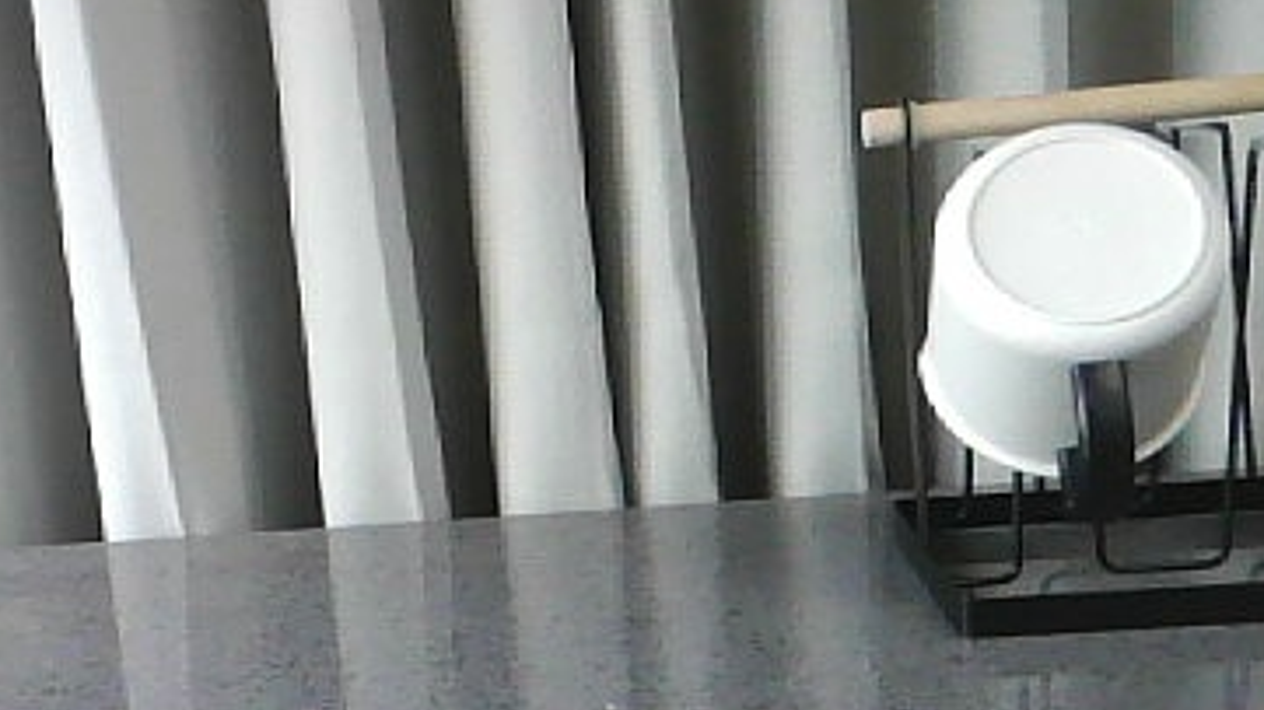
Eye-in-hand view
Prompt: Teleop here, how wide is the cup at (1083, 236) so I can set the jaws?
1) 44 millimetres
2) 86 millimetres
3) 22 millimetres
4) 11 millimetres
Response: 2)

